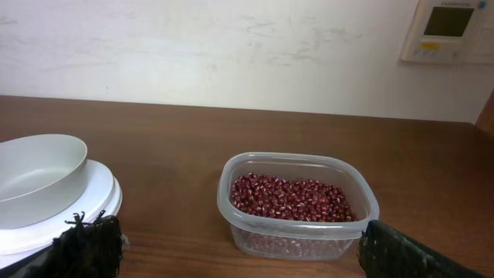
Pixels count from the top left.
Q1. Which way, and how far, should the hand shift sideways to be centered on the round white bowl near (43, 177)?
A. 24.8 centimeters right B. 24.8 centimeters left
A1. B.

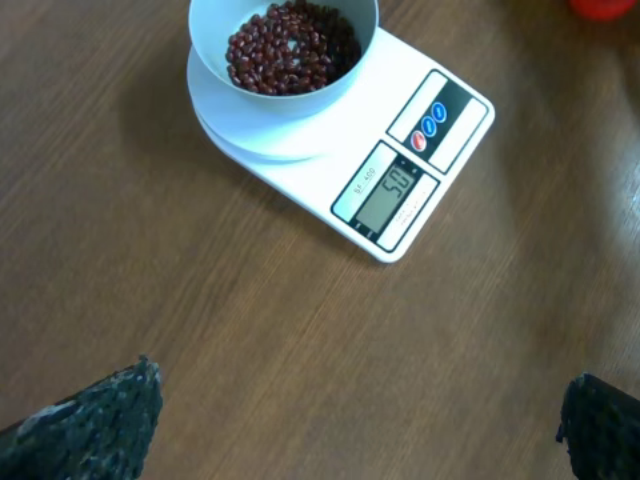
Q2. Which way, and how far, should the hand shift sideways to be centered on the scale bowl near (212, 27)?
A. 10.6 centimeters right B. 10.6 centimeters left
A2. B.

